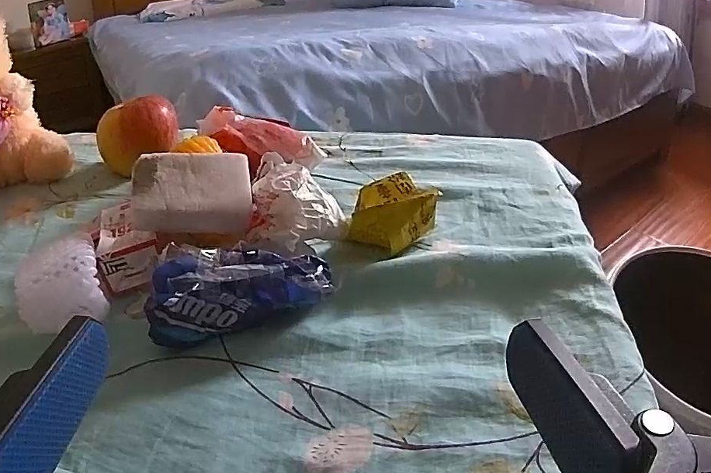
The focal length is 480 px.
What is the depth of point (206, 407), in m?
0.22
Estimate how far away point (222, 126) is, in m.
0.44
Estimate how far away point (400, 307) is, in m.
0.28
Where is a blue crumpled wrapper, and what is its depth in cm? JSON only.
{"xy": [237, 298], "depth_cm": 24.9}
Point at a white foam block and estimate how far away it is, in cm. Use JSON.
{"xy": [192, 191], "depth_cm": 30.2}
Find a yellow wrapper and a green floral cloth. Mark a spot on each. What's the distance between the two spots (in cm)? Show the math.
Yellow wrapper: pixel (392, 213), depth ≈ 31.8 cm
Green floral cloth: pixel (295, 395), depth ≈ 22.3 cm
Gap in the image plane ≈ 10.7 cm
Depth gap = 31.8 - 22.3 = 9.5 cm
Total distance = √(gap in the image plane² + depth gap²) = √(10.7² + 9.5²) = 14.3 cm
